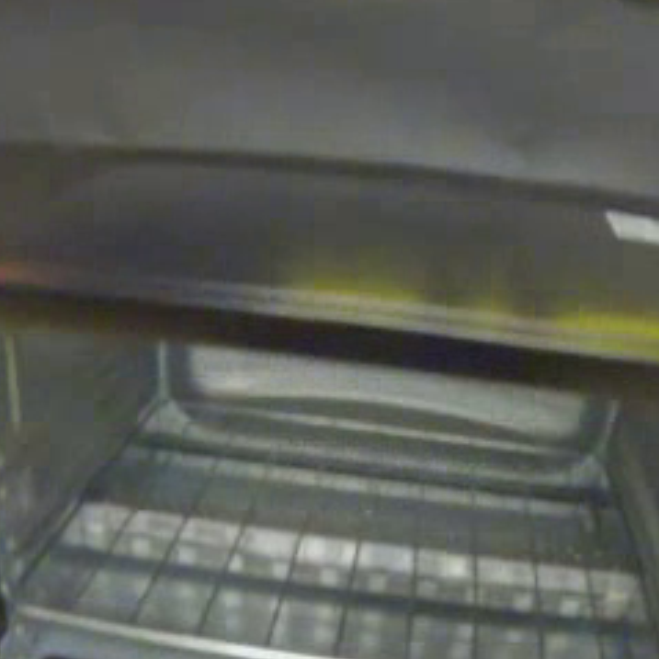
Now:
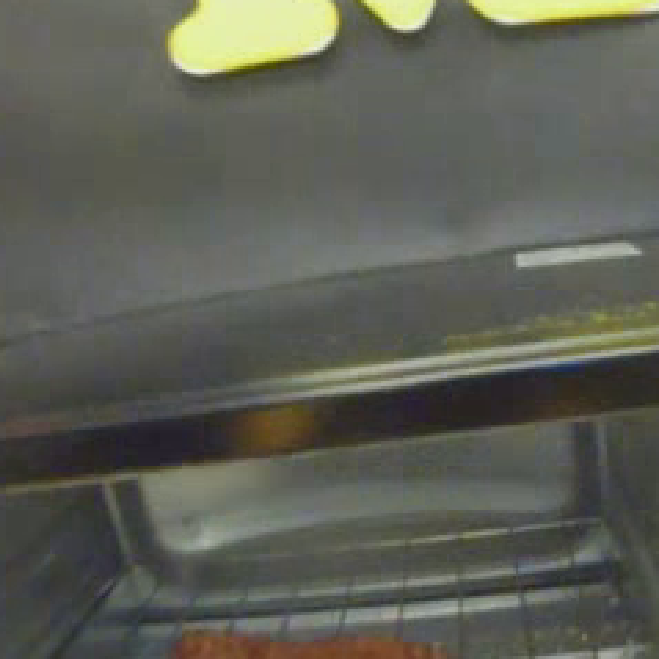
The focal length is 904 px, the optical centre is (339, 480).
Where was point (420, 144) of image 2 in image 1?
[509, 67]
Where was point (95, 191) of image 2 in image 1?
[189, 33]
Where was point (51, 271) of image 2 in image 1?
[121, 98]
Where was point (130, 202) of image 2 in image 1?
[221, 52]
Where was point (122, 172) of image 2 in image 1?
[222, 22]
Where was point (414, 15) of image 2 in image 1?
out of view
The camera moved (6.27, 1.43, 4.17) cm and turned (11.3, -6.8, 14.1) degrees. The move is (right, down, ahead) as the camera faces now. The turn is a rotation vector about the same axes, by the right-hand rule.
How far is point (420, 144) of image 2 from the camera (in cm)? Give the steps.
In image 1: (509, 67)
Lens distortion: too large to triangulate
Depth by eye ~ 54.4 cm
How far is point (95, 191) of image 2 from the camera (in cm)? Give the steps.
In image 1: (189, 33)
Lens distortion: too large to triangulate
Depth by eye ~ 57.5 cm
